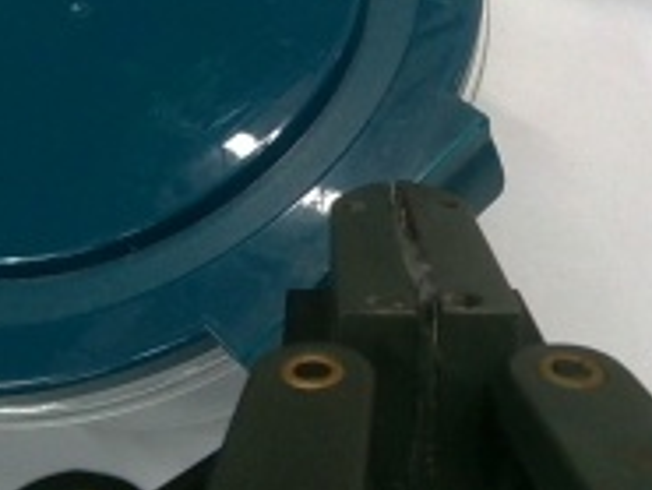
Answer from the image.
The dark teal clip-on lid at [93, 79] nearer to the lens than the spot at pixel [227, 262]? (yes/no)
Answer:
No
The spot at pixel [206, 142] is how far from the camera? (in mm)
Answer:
Depth: 123 millimetres.
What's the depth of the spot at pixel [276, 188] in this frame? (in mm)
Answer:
Roughly 106 millimetres.
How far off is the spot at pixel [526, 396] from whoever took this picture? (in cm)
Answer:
Its depth is about 6.9 centimetres.
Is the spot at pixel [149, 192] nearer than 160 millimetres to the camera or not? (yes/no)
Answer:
Yes
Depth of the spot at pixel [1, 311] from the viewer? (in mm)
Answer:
About 118 millimetres from the camera.
